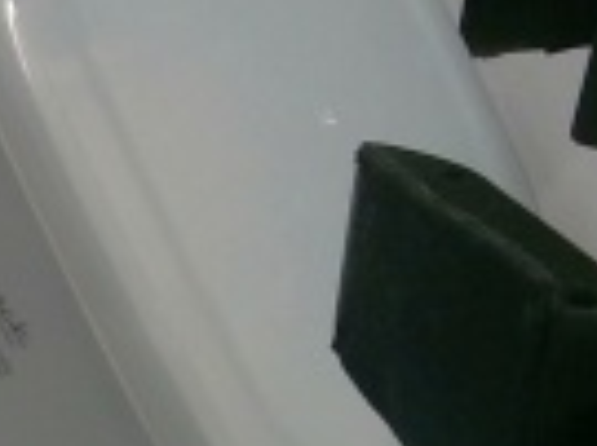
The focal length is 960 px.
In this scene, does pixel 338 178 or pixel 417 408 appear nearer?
pixel 417 408

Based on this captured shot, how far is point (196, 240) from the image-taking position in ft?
0.423

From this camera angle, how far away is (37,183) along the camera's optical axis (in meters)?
0.118

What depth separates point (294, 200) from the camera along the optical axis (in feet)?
0.493

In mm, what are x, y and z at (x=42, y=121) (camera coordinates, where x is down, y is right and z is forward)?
(-13, -32, 116)

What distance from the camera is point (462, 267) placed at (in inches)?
3.79

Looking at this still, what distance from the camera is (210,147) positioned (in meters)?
0.137

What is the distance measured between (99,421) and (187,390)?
18 millimetres

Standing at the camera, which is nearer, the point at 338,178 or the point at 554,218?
the point at 338,178

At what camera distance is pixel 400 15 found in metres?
0.197

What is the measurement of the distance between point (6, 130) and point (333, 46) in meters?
0.072

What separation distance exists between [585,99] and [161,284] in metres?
0.106

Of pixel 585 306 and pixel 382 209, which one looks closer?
pixel 585 306

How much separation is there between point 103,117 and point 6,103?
13mm

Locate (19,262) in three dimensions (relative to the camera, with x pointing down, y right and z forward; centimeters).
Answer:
(0.5, -3.8, 12.7)

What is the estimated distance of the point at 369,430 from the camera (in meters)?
0.145

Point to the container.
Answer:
[148, 152]

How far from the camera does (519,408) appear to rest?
88mm
